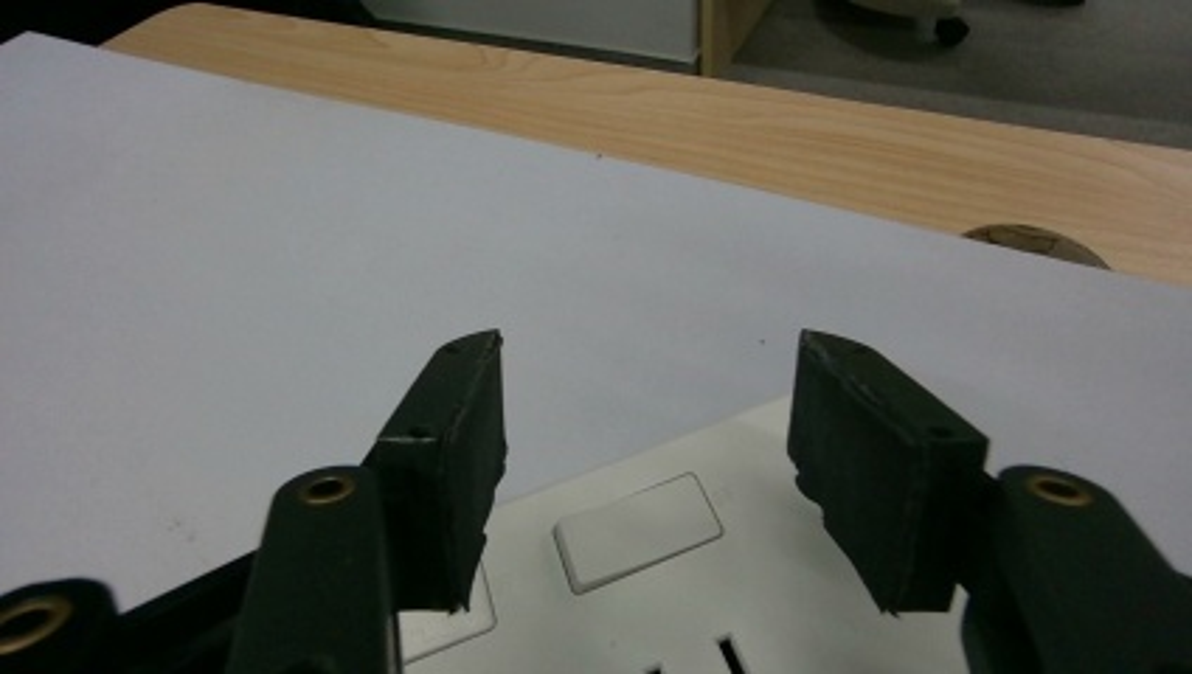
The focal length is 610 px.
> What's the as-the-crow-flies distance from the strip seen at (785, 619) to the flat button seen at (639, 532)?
about 3 centimeters
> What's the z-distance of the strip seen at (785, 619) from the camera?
about 10 centimeters
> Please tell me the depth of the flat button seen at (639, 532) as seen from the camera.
about 11 centimeters
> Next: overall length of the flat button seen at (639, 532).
about 3 centimeters
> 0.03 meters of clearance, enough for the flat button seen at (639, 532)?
yes
